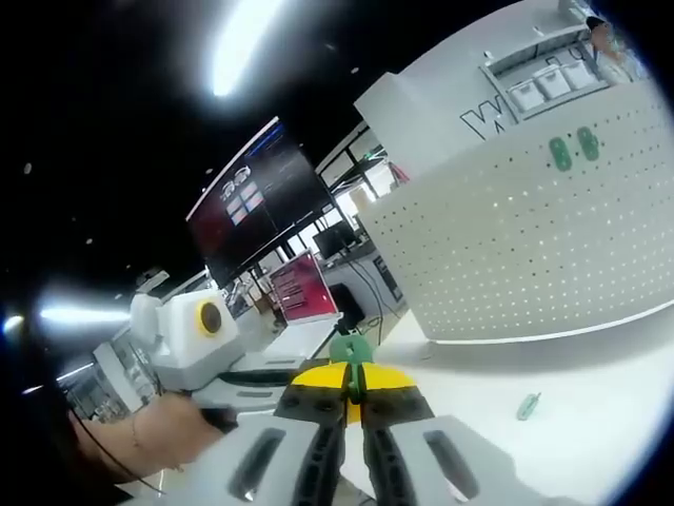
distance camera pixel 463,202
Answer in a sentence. It's 303 mm away.
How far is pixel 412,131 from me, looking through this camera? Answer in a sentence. It's 2358 mm away.
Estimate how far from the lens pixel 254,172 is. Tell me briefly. Estimated at 624 mm.
